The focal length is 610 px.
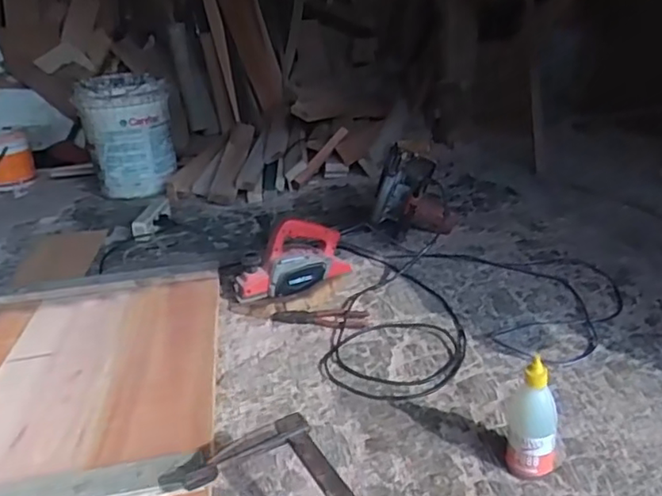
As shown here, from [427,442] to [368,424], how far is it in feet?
0.34

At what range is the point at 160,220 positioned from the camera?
1.78 metres

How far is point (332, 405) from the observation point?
1.05m

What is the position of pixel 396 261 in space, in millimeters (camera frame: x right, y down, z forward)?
(163, 34, 1505)

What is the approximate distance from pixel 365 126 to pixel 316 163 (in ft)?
1.37

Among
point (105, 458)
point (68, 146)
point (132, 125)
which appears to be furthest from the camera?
point (68, 146)

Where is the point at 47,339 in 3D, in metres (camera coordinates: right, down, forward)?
(-0.550, 0.178, 1.223)

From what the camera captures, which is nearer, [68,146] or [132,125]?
[132,125]

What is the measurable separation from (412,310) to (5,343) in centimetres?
80.8

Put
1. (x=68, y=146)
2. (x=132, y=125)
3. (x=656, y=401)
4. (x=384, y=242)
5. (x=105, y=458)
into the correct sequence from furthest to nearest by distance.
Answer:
(x=68, y=146), (x=132, y=125), (x=384, y=242), (x=656, y=401), (x=105, y=458)

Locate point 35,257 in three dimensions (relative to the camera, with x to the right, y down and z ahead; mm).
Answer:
(-802, 25, 1709)

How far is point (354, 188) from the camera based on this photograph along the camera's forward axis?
2.03m

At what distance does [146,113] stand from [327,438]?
54.10 inches

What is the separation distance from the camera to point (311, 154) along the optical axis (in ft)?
6.60

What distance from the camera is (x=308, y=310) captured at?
1324 mm

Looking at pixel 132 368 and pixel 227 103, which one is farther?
pixel 227 103

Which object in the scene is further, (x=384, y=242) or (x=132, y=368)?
(x=384, y=242)

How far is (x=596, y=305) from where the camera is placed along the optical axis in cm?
127.4

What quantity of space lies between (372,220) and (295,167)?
0.50m

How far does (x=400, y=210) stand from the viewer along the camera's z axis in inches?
61.31

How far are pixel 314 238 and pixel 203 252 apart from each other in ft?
1.29

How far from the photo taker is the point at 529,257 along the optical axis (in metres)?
1.49

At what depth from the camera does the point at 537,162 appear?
1982mm
